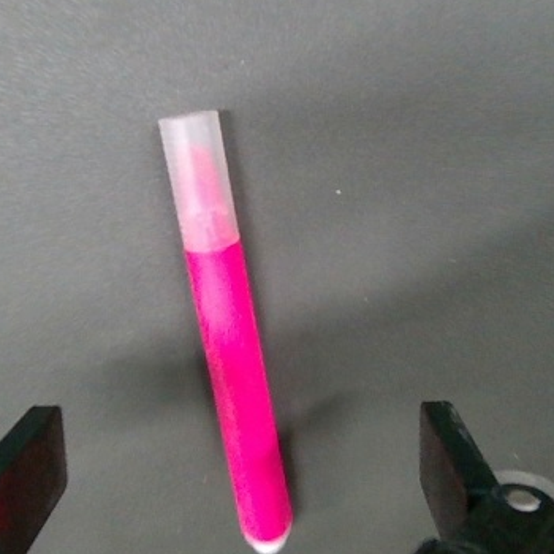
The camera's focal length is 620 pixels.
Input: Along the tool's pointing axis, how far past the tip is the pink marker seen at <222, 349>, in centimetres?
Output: Estimated 0.8cm.
